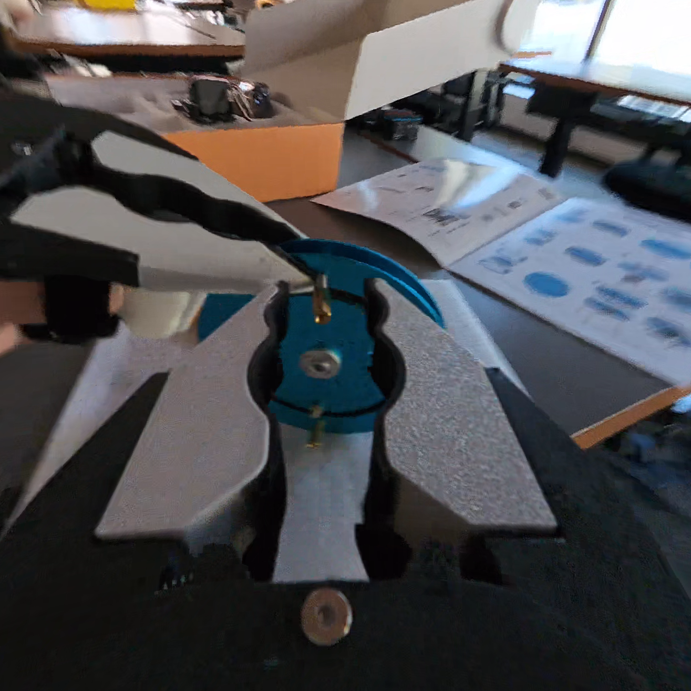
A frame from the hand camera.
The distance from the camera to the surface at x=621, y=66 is 150.7 cm.
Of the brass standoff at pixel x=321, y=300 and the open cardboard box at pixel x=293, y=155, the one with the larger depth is the open cardboard box.
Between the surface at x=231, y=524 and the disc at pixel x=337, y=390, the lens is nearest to the surface at x=231, y=524.
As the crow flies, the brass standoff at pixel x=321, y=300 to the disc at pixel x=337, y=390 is 6.8 cm.
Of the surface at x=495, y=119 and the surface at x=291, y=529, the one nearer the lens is the surface at x=291, y=529.
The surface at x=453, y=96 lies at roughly 243.3 cm from the camera.
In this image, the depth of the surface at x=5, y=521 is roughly 19.3 cm.
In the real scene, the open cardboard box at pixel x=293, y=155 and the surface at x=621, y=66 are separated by 167.7 cm, point to point.
